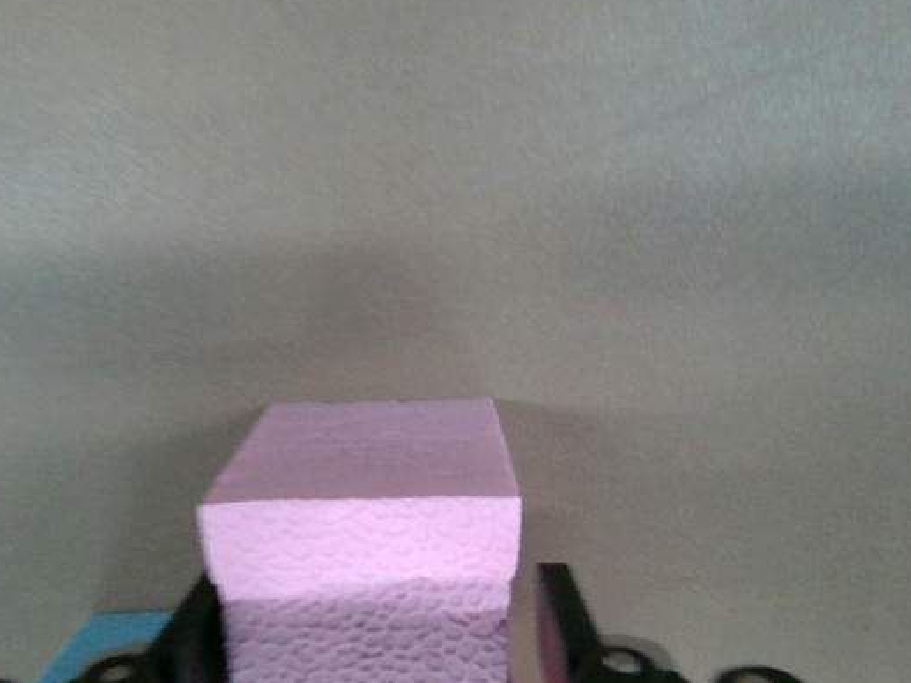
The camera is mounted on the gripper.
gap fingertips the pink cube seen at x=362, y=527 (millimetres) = 48
